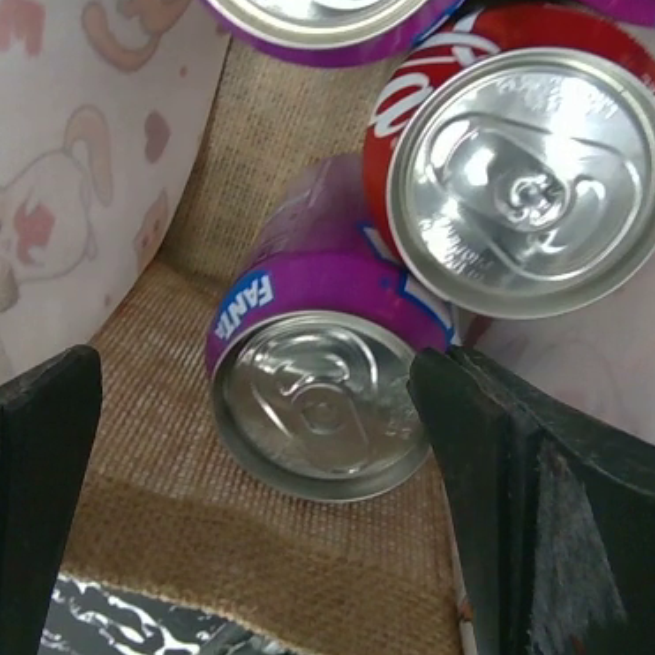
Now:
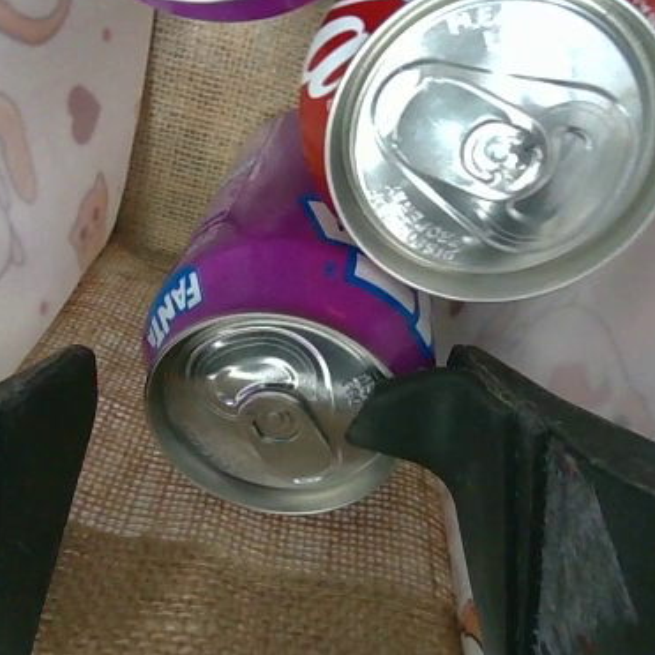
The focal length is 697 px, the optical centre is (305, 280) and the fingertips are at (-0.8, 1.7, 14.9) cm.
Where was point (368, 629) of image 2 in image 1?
[382, 602]
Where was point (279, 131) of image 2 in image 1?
[329, 170]
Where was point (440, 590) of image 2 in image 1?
[443, 583]
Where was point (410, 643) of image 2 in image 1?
[418, 619]
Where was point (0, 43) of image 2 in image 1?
[101, 66]
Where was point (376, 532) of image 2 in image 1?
[390, 526]
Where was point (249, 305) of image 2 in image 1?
[315, 307]
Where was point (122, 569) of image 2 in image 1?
[170, 520]
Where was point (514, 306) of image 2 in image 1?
[529, 330]
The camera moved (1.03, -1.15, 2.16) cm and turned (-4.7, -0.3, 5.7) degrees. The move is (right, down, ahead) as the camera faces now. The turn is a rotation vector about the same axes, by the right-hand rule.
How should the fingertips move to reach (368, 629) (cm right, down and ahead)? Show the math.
Match in image 1: (382, 602)
Lens distortion: small
Corrected for the turn = (382, 602) rotated by (4.7, 0.3, -5.7) degrees = (411, 526)
Parallax in y = 526 - 629 = -103 px
Pixels from centre = 526 - 280 = 246 px
Depth = (focal length · move down - pixels from centre · move ahead) / parallax = (697 · (-1.15) - 246 · 2.16) / (-103) = (-801.55 - 531.36) / (-103) = -1332.91 / (-103) = 12.9 cm
Right of the camera = (x - centre x) · depth / focal length = (368 - 305) · 12.9 / 697 = 1.2 cm
Down from the camera = (y - centre y) · depth / focal length = (629 - 280) · 12.9 / 697 = 6.5 cm
Offset = (right, down, depth) - fingertips = (1.2, 6.5, 12.9) - (-0.8, 1.7, 14.9) = (2.0, 4.8, -2.0) cm
Is that point where the fingertips would close? no
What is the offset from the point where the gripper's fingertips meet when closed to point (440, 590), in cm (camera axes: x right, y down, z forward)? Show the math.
Match in image 1: (443, 583)
Lens distortion: small
Corrected for the turn = (443, 583) rotated by (4.7, 0.3, -5.7) degrees = (468, 503)
Parallax in y = 503 - 590 = -87 px
Pixels from centre = 503 - 280 = 223 px
Depth = (focal length · move down - pixels from centre · move ahead) / parallax = (697 · (-1.15) - 223 · 2.16) / (-87) = (-801.55 - 481.68) / (-87) = -1283.23 / (-87) = 14.7 cm
Right of the camera = (x - centre x) · depth / focal length = (440 - 305) · 14.7 / 697 = 2.8 cm
Down from the camera = (y - centre y) · depth / focal length = (590 - 280) · 14.7 / 697 = 6.5 cm
Offset = (right, down, depth) - fingertips = (2.8, 6.5, 14.7) - (-0.8, 1.7, 14.9) = (3.6, 4.8, -0.2) cm
Is that point where the fingertips would close? no
